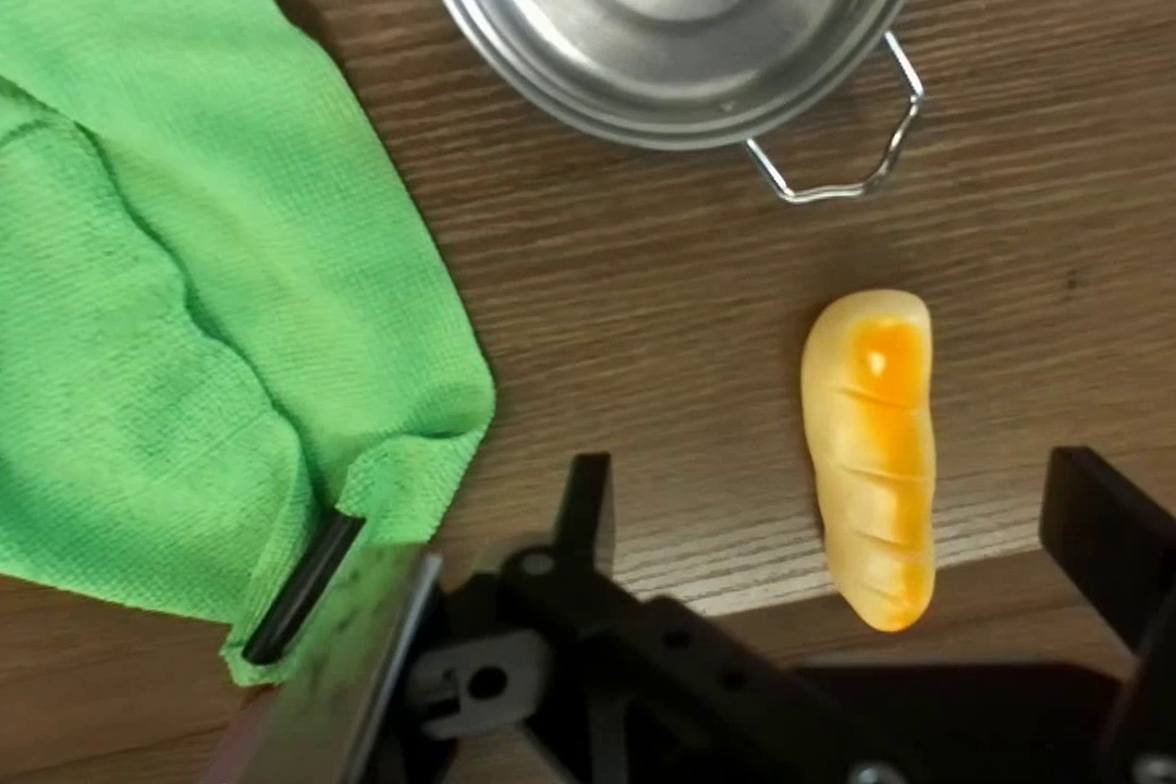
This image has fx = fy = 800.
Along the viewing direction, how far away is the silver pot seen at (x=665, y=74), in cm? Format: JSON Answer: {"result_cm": 18.8}
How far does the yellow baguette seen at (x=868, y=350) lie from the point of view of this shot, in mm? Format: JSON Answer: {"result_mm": 202}
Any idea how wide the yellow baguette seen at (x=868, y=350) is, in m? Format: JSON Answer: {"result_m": 0.032}
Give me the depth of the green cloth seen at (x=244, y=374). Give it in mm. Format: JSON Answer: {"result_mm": 209}
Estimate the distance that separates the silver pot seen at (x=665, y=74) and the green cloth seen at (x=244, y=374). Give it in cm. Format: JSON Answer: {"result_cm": 13.3}
